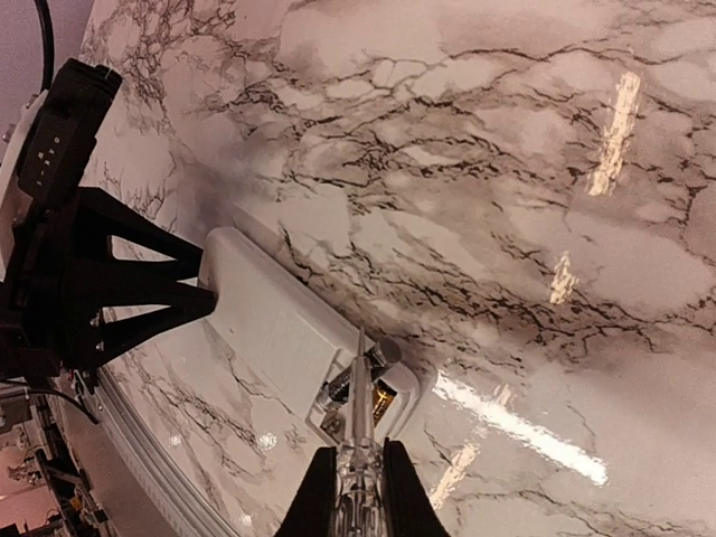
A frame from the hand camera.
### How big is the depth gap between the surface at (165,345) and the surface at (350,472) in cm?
19.1 cm

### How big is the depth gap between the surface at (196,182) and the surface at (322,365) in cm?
7.3 cm

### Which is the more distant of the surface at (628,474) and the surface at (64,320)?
the surface at (64,320)

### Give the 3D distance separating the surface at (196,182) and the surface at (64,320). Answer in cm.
12.2 cm

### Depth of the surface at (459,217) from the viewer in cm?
13.4 cm

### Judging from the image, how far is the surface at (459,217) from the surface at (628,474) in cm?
11.7 cm

